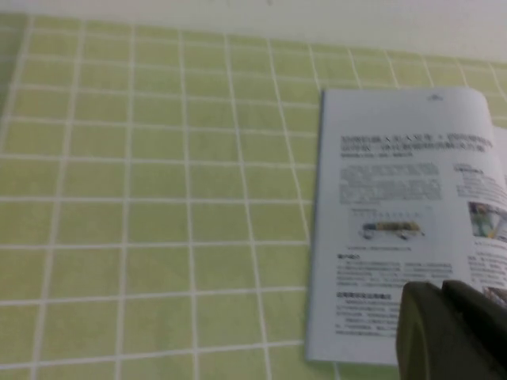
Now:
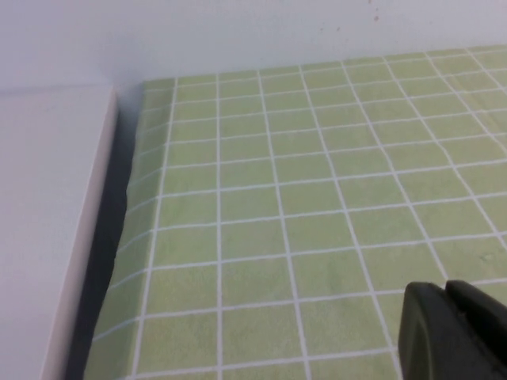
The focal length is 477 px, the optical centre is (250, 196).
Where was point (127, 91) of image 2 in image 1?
out of view
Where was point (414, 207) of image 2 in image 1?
[260, 246]
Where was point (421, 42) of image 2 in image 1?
[306, 33]
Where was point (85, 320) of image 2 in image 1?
out of view
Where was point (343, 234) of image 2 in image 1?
[188, 275]
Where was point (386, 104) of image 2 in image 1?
[259, 107]
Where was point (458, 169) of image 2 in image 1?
[307, 205]
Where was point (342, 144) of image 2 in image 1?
[207, 155]
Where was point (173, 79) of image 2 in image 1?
[25, 17]
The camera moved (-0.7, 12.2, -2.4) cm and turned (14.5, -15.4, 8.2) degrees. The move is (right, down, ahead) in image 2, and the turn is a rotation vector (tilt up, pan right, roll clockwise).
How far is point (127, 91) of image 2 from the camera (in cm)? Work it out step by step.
In image 1: out of view, so can't triangulate
Depth ≈ 60.9 cm
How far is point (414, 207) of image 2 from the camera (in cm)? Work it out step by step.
In image 1: (260, 246)
Lens distortion: small
Without the rotation = (260, 246) rotated by (-14.5, 15.4, -8.2) degrees = (415, 368)
Shift in y = 368 - 207 = 161 px
Pixels from centre = 368 - 196 = 172 px
Depth = (focal length * move down - pixels from centre * move ahead) / shift = (477 * 12.2 - 172 * (-2.4)) / 161 = (5819.4 - (-412.8)) / 161 = 6232.2 / 161 = 38.7 cm
